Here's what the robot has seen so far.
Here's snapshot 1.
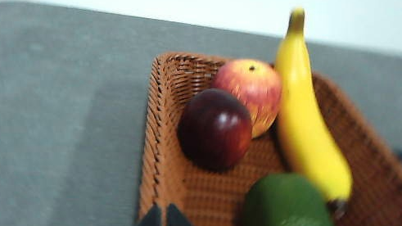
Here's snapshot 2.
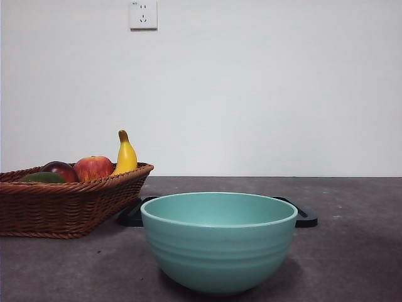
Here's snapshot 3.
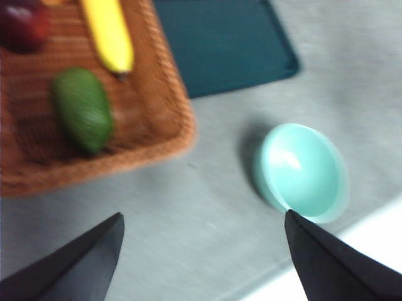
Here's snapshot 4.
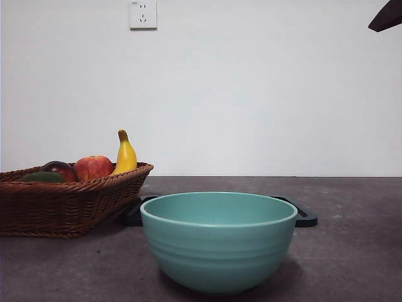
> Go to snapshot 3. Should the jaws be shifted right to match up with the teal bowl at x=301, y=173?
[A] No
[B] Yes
B
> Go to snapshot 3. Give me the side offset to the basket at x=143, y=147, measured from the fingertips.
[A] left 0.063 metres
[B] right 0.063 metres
A
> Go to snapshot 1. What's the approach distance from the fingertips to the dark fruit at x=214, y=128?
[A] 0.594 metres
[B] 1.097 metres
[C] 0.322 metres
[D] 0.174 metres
D
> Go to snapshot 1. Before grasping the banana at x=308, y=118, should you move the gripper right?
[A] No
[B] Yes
B
